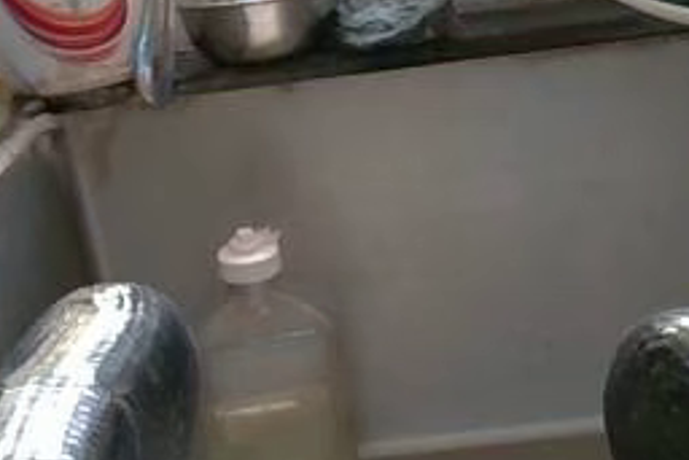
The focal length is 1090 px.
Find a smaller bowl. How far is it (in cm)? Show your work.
Pixel: (257, 20)
Opposite edges: (189, 33), (334, 4)
Span in the image = sqrt((334 - 189)**2 + (33 - 4)**2) = 148 px
Real span ~ 7.4 cm
Distance from the camera = focal length * real span / span in the image = 1090 * 7.4 / 148 = 54.5 cm
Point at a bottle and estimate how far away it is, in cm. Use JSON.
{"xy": [278, 437], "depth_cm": 53.6}
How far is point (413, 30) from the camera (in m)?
0.533
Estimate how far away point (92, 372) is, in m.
0.077
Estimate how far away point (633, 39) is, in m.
0.524
